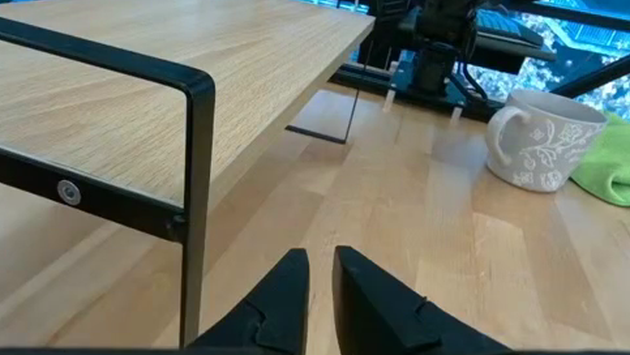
[request] Please give distance of the grey mug @ 539,141 from point 578,182. In cm, please. A rough figure will do. Just the number.
[reply] 13
[request] Depth estimate for point 181,89, please. In cm, please. A rough figure will do. Just the number.
[reply] 9
[request] What is the Euclidean distance between point 461,227 and point 262,217 in cm? A rough figure will do. Just the number.
[reply] 20
[request] The grey mug @ 539,141 — depth in cm? A rough figure will do. Just the number.
[reply] 49
[request] Which sits in front relative to the camera, point 356,246 or point 470,150?
[reply] point 356,246
[request] which is nearer, point 578,182 or point 428,238
[reply] point 428,238
[request] how far away is point 181,89 from point 428,238
In cm, please. A rough figure will do. Just the number.
[reply] 34
[request] Say the depth of point 461,227. In cm, please. A rough figure will do. Just the number.
[reply] 43
